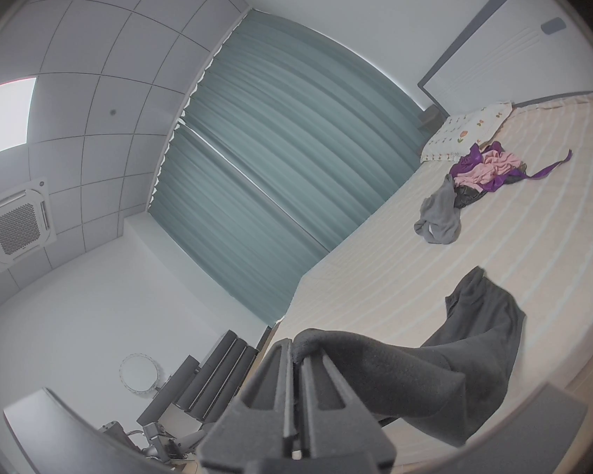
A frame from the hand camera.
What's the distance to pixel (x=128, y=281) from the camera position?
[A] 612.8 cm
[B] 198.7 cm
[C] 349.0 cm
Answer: [B] 198.7 cm
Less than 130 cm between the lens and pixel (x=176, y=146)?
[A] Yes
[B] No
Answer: [B] No
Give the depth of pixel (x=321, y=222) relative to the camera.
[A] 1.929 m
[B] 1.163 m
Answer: [A] 1.929 m
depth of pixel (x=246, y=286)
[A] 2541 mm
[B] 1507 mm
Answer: [A] 2541 mm
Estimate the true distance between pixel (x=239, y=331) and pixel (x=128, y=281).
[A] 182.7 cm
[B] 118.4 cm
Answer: [A] 182.7 cm
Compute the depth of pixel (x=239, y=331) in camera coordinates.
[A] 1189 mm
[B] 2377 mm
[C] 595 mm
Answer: [B] 2377 mm
